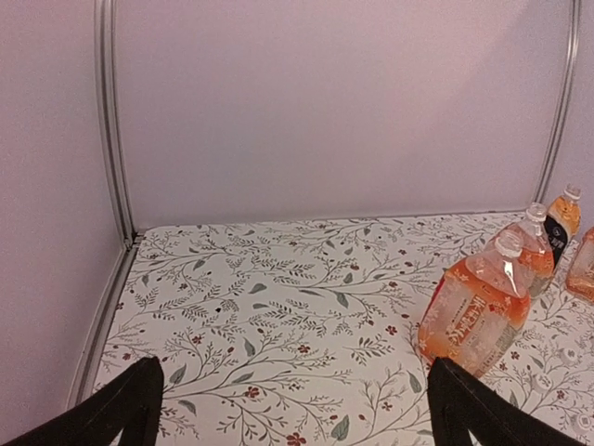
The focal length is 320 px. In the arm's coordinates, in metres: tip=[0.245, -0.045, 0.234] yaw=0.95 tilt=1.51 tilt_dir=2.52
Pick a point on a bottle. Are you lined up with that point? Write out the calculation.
Bottle: at (475, 316)
Where the gripper would land if it went straight down: below the image
Offset right in the image ≈ 0.208 m
Offset up in the image ≈ 0.153 m
Image right, in the arm's axes = (cos(yaw), sin(yaw)) = (cos(0.95), sin(0.95)) = (0.582, 0.813)
Image up, in the arm's axes = (-sin(yaw), cos(yaw)) = (-0.813, 0.582)
Move = offset right × image right + offset up × image up = 0.208 × (0.582, 0.813) + 0.153 × (-0.813, 0.582) = (-0.003, 0.258) m
New position = tip + move = (0.245, -0.045) + (-0.003, 0.258) = (0.242, 0.213) m
Distance to move = √((-0.003)² + 0.258²) = 0.258 m
Lined up (within 0.02 m)? 0.258 ≥ 0.02, so no
